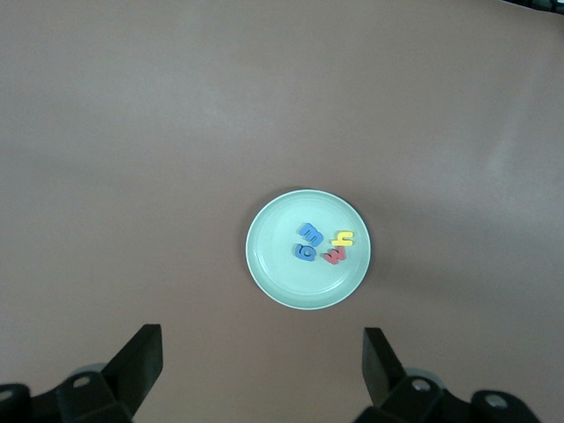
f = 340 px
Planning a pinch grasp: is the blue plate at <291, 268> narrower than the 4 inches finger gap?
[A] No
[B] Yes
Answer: A
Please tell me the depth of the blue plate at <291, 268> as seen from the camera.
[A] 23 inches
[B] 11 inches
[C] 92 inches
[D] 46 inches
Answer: A
